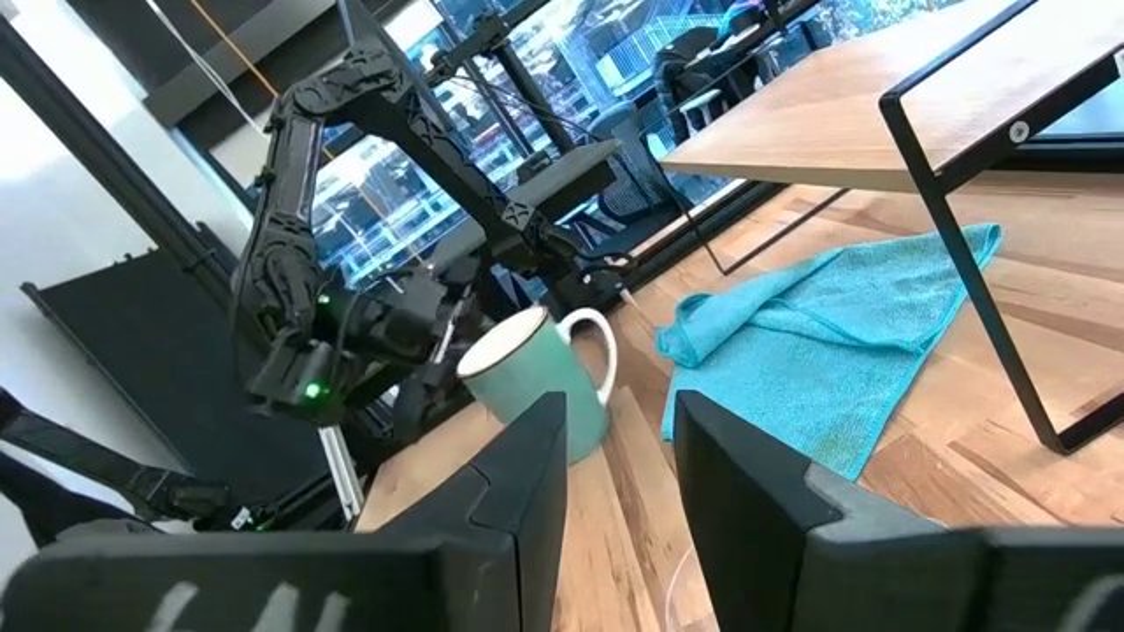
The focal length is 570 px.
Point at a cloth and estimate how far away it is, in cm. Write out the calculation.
Pixel: (842, 344)
Edges: (670, 390), (931, 350)
Size in pixels = sqrt((931 - 670)**2 + (390 - 350)**2) = 264 px
True size ~ 19.8 cm
Depth = focal length * true size / size in pixels = 570 * 19.8 / 264 = 42.8 cm
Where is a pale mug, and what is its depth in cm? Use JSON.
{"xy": [540, 376], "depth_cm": 48.5}
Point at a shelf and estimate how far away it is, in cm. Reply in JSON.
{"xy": [968, 269], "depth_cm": 23.3}
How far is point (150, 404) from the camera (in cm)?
221.2
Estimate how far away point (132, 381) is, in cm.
219.7
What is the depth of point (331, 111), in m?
0.549
